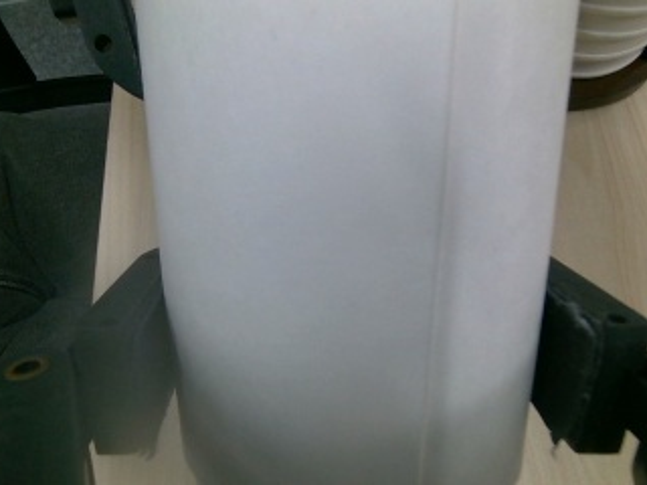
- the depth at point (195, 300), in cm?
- 7.0 cm
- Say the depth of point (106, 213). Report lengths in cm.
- 22.9 cm
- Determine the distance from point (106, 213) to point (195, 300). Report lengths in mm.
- 187 mm
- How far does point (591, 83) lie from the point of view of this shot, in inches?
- 9.3 in
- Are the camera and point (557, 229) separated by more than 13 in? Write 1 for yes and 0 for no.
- 0
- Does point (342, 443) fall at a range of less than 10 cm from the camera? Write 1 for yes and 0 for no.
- 1
